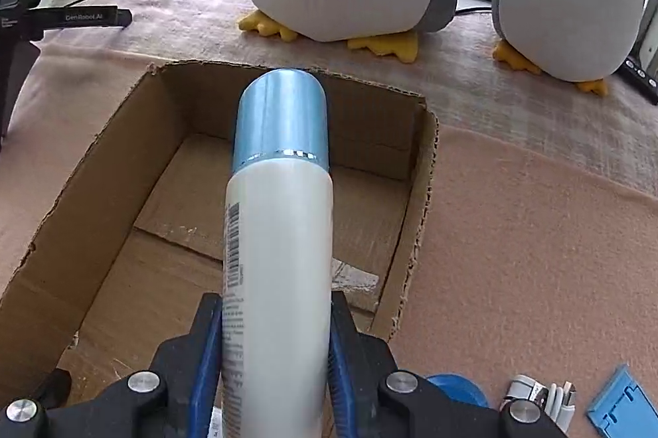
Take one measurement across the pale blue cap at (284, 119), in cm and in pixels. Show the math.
Real size ≈ 2.6 cm
Opposite edges: (237, 121), (327, 119)
Size in the image = √((327 − 237)² + (121 − 119)²) = 90 px
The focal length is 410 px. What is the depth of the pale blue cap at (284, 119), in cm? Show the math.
Depth = focal length × real size / size in the image = 410 × 2.6 / 90 = 11.8 cm
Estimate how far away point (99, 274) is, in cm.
22.8
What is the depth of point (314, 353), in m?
0.096
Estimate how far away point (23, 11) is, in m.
0.274
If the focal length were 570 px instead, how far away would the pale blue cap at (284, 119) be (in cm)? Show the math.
Depth = focal length × real size / size in the image = 570 × 2.6 / 90 = 16.5 cm
